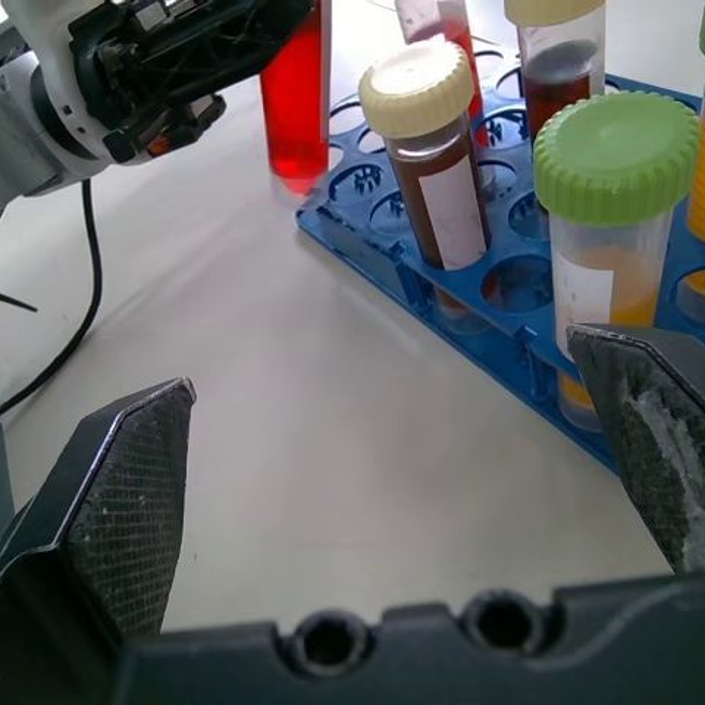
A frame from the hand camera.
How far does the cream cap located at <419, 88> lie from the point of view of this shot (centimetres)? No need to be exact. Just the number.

17

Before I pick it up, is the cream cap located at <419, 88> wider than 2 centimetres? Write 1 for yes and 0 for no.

1

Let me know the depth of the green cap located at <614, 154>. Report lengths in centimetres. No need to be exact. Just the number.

13

